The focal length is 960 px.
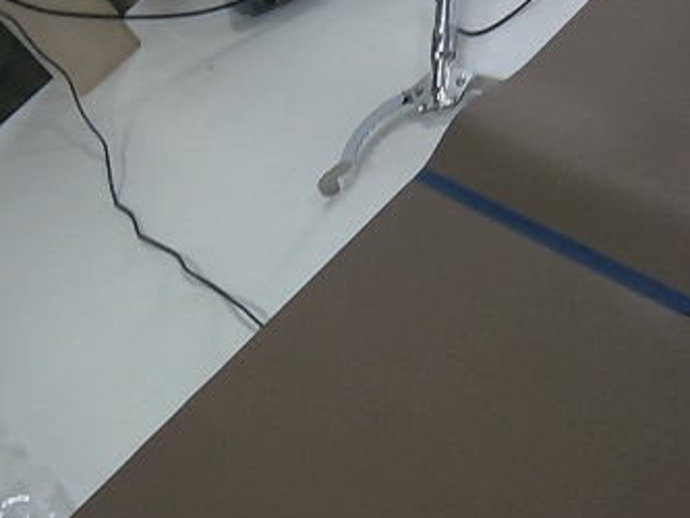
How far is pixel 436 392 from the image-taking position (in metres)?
0.468

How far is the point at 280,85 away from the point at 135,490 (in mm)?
436

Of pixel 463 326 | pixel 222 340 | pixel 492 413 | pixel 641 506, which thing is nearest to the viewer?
pixel 641 506

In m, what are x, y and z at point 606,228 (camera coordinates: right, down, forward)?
(0.130, -0.015, 0.482)

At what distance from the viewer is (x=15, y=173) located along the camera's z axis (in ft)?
3.115

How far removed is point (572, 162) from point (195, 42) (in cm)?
53.1

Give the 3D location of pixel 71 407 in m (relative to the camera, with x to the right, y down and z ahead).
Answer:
(-0.206, 0.112, 0.721)

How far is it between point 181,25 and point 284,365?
0.558 m

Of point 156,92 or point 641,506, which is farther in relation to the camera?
point 156,92

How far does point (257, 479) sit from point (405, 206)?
17.6 cm

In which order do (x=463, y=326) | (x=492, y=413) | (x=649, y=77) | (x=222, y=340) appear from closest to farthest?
(x=492, y=413)
(x=463, y=326)
(x=649, y=77)
(x=222, y=340)

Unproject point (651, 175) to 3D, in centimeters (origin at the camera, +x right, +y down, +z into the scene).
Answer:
(15.5, -4.2, 49.0)

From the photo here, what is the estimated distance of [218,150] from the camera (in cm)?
83.0

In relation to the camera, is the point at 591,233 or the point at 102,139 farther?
the point at 102,139

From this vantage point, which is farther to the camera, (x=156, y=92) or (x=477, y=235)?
(x=156, y=92)

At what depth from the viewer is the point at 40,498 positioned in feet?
2.229

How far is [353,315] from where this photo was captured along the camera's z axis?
519 millimetres

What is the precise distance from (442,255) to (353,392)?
8.9 centimetres

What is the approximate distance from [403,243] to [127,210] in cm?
37.4

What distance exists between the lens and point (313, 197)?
29.26 inches

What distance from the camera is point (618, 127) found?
518 mm

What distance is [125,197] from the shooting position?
0.849 metres

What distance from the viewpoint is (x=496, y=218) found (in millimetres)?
516
